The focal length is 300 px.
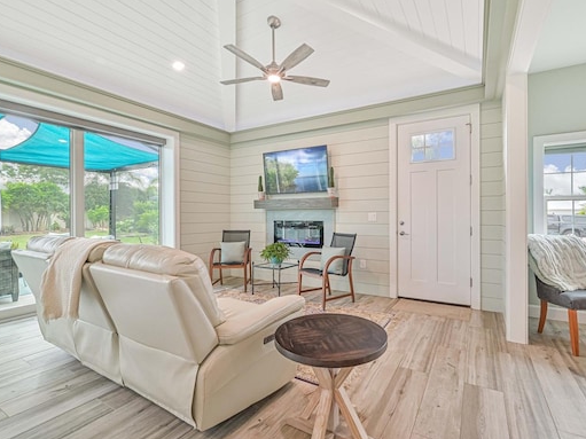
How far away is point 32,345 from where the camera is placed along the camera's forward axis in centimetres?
283

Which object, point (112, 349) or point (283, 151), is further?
point (283, 151)

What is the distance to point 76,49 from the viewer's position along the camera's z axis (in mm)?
3324

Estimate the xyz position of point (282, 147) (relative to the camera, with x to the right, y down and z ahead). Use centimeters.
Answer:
(-15, -121, 502)

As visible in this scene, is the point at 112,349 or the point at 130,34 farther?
the point at 130,34

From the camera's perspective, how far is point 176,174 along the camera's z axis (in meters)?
4.73

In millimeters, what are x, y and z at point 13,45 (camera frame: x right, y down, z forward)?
(-2691, -1688, 3088)

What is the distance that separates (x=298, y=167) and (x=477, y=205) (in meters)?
2.57

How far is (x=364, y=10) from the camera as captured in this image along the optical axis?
9.30 ft

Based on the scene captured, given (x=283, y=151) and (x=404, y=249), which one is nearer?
(x=404, y=249)

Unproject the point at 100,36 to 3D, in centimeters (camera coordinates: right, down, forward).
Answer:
(-201, -194, 330)

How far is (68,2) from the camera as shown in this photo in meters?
2.95

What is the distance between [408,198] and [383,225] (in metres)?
0.50

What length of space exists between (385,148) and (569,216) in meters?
2.23

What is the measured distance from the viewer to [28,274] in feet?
8.17

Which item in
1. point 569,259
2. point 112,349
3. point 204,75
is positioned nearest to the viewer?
point 112,349

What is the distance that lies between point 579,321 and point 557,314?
0.18 metres

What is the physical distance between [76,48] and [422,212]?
4.35 metres

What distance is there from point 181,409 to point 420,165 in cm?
358

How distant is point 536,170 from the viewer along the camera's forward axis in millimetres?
3088

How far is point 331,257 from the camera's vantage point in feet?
12.3

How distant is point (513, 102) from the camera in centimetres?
250

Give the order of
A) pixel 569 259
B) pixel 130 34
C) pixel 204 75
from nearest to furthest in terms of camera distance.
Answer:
1. pixel 569 259
2. pixel 130 34
3. pixel 204 75
